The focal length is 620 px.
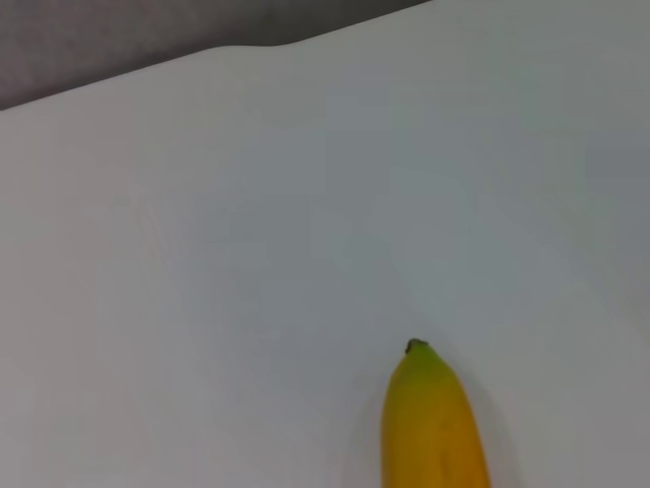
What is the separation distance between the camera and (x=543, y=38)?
1.324ft

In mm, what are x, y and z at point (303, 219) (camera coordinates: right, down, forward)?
(-8, -15, 342)

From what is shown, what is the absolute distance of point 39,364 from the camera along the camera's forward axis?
0.306 metres

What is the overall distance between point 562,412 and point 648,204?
126 mm

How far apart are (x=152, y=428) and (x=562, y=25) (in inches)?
13.74

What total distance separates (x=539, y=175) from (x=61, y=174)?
279mm

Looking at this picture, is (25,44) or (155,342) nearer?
(155,342)

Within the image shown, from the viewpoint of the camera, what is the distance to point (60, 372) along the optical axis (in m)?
0.303

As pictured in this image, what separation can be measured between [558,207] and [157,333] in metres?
0.216

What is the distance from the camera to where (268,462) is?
0.269 meters

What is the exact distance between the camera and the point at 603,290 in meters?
0.300

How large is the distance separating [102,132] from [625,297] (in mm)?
313

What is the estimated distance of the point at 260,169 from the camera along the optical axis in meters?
0.365

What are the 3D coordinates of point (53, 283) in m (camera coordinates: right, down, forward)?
(-0.141, 0.019, 0.333)

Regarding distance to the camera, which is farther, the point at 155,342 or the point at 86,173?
the point at 86,173

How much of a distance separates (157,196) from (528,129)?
218mm

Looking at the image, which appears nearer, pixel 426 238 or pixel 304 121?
pixel 426 238

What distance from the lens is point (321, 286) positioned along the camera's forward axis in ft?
1.039

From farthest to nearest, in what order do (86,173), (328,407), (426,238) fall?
(86,173) → (426,238) → (328,407)

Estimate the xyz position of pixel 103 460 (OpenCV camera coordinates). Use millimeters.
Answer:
(-95, 94, 276)

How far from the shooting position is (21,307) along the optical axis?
325 millimetres

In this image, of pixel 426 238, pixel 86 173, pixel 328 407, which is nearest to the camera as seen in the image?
pixel 328 407

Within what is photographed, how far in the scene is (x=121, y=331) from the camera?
0.313m
